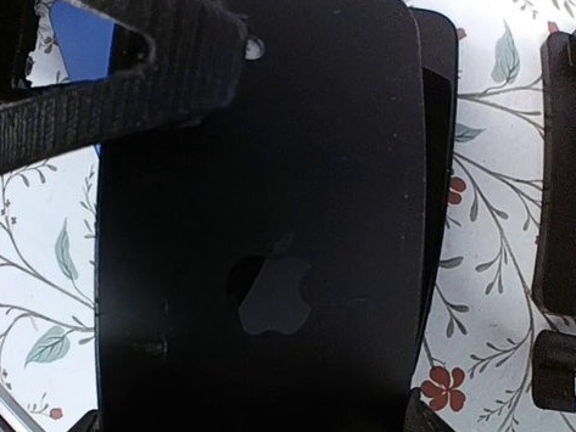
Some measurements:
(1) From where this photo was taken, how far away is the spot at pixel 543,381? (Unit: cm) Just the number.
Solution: 10.8
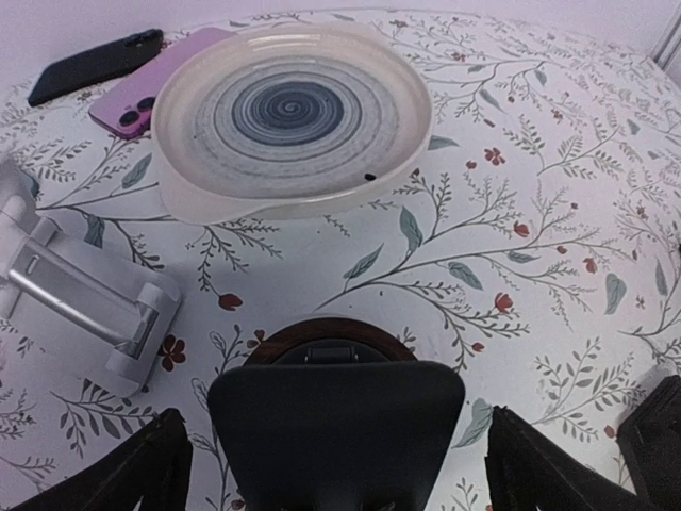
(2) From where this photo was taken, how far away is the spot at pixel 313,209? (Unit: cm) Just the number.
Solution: 18.2
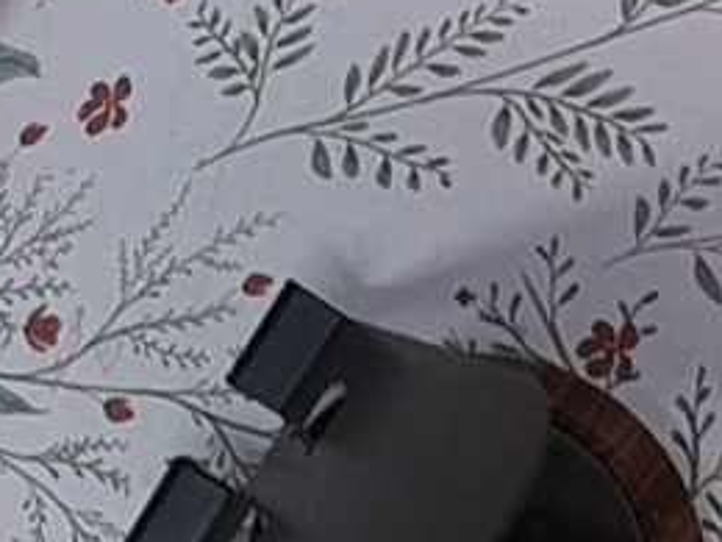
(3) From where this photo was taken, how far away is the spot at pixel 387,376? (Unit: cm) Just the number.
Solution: 16.1
